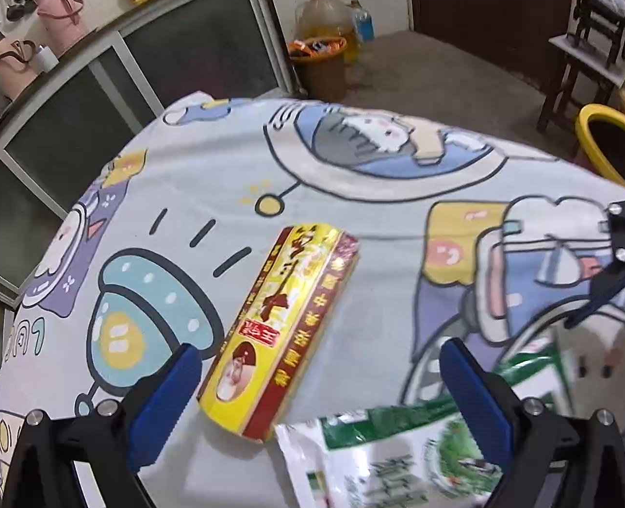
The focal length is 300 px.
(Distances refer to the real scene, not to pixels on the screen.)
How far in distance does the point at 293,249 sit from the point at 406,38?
81.09 inches

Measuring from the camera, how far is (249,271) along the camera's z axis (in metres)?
0.212

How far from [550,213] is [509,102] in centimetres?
131.7

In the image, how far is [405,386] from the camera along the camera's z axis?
0.153 m

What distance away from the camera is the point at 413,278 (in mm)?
185

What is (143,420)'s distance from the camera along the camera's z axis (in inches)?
2.59

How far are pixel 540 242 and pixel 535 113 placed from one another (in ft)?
4.387

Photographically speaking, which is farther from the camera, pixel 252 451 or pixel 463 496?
pixel 252 451

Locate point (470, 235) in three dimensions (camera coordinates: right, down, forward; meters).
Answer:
(0.112, -0.013, 0.189)

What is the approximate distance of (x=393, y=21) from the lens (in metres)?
1.500

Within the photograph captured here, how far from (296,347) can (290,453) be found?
0.183ft

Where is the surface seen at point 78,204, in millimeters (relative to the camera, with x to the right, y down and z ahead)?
(-324, -70, 316)

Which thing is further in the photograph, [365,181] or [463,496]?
[365,181]

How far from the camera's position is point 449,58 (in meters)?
1.312

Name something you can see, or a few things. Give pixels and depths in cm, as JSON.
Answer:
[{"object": "tablecloth", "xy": [204, 164], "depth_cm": 28.7}, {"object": "pouch", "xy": [393, 460], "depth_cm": 11.8}, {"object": "box", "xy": [279, 336], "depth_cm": 13.8}]

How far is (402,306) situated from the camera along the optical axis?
17.7cm

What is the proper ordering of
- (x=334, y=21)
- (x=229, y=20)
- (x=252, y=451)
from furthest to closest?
(x=334, y=21)
(x=229, y=20)
(x=252, y=451)

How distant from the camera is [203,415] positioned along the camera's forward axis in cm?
16.4
